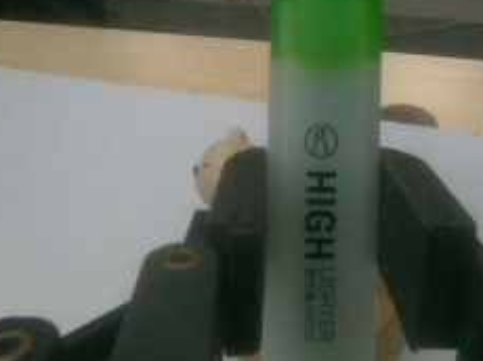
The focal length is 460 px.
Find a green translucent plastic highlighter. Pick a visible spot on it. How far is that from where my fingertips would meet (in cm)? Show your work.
Where the fingertips would meet: pixel (314, 179), depth ~ 11.2 cm
Green translucent plastic highlighter: pixel (318, 343), depth ~ 8.7 cm
Forward = object depth - fingertip depth = 8.7 - 11.2 = -2.5 cm
Right of the fingertips ~ -0.1 cm
Down from the fingertips ~ 3.0 cm
Straight-line distance = sqrt(forward**2 + right**2 + down**2) = sqrt((-2.5)**2 + (-0.1)**2 + 3.0**2) = 3.9 cm
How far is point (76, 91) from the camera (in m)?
0.378
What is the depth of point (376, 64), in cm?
8.6
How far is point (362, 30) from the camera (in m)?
0.084
